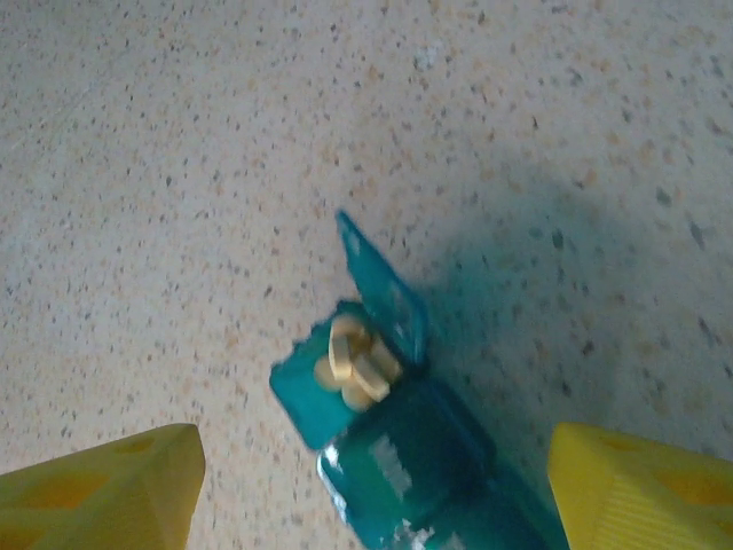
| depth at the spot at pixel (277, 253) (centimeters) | 16.1 |
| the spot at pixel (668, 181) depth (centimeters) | 11.1 |
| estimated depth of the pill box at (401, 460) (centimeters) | 11.1 |
